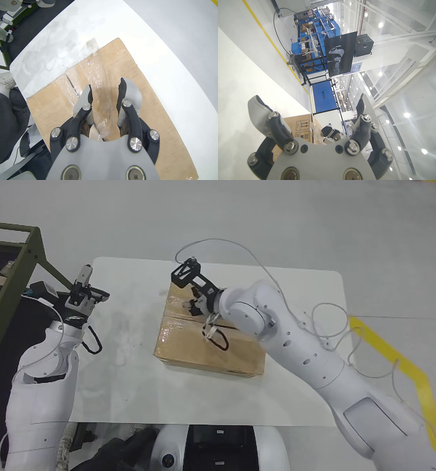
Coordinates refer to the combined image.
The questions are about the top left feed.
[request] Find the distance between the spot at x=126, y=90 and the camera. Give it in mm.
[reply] 96 millimeters
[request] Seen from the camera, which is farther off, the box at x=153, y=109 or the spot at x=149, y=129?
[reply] the box at x=153, y=109
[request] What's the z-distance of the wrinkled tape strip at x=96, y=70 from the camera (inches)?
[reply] 5.9 inches
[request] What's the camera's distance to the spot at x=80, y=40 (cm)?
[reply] 31.3 centimeters
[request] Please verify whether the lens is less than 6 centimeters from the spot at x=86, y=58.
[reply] nope
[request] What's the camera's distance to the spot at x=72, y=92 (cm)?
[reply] 15.4 centimeters
